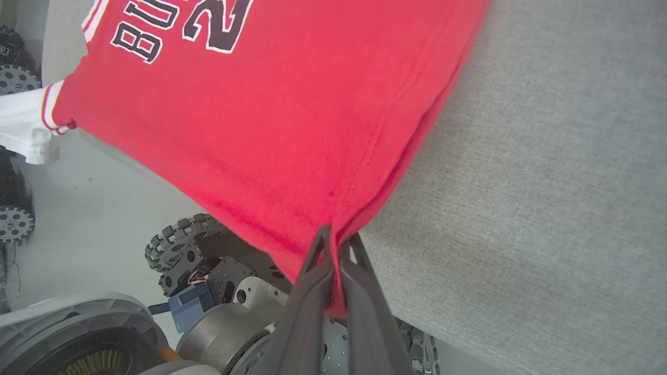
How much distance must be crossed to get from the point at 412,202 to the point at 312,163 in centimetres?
6.4

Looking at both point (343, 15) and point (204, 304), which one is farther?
point (204, 304)

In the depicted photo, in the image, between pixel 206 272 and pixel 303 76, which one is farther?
pixel 206 272

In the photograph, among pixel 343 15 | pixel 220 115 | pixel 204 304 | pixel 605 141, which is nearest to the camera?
pixel 605 141

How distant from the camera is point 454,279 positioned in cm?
14.2

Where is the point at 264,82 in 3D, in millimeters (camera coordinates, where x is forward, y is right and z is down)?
(169, -45, -83)

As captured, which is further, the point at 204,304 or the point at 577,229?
the point at 204,304

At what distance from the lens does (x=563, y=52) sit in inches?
4.70

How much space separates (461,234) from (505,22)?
4.47 inches

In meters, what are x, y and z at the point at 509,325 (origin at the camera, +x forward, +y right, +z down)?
(0.129, 0.091, 0.061)

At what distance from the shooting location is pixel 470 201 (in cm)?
13.8

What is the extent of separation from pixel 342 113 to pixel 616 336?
17.1cm

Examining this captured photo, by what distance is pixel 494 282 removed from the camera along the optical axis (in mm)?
134

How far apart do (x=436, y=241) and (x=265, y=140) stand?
123 mm

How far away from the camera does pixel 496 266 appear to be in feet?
0.44

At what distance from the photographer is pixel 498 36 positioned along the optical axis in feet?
0.43

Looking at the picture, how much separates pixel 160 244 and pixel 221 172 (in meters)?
0.47

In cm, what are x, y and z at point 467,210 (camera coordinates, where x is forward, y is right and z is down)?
(13.9, 7.3, 0.2)

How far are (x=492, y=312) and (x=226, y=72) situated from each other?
0.23 metres

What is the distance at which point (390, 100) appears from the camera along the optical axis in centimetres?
13.3

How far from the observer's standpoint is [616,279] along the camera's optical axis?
0.11 meters

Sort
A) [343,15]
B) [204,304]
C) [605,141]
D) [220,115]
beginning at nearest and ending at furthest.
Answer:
[605,141] → [343,15] → [220,115] → [204,304]

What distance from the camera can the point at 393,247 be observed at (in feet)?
0.52
